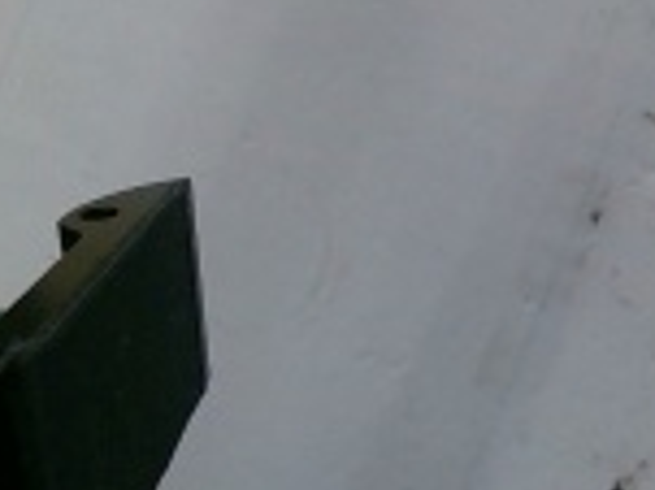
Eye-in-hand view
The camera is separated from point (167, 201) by 103 millimetres.
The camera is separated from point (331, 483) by 274 millimetres.
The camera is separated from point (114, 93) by 293 millimetres.
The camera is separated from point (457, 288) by 264 millimetres.
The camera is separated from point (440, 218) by 266 millimetres.
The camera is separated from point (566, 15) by 256 millimetres.
